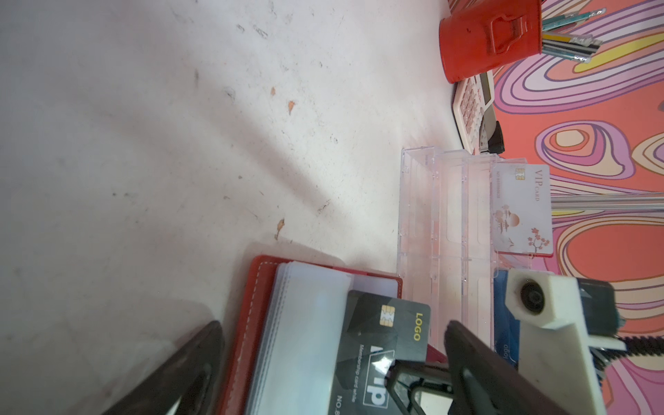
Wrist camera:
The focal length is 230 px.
(1) To make the dark grey VIP credit card at pixel <386, 324>'s bounding box enclose the white card at pixel <522, 228> as well, do you extend it on the right or left side?
[A] left
[B] right
Solution: [B] right
(2) If a flash went off at the camera, which object would its light reach last, the white card at pixel <522, 228> or the dark grey VIP credit card at pixel <386, 324>?
[A] the dark grey VIP credit card
[B] the white card
Solution: [B] the white card
(3) If the gripper moved sideways into the white card at pixel <522, 228>, which side of the gripper, right or left, would trail behind the contact, as the camera sees it?
[A] right
[B] left
Solution: [B] left
